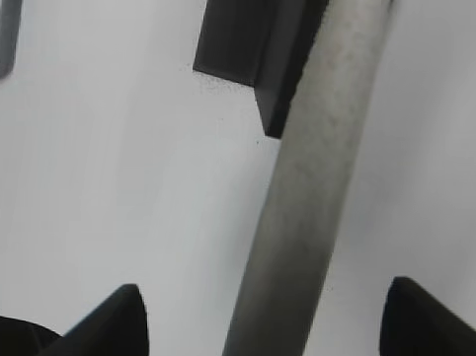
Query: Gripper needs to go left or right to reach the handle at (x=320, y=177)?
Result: Right.
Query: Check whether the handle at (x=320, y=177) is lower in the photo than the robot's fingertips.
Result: No.
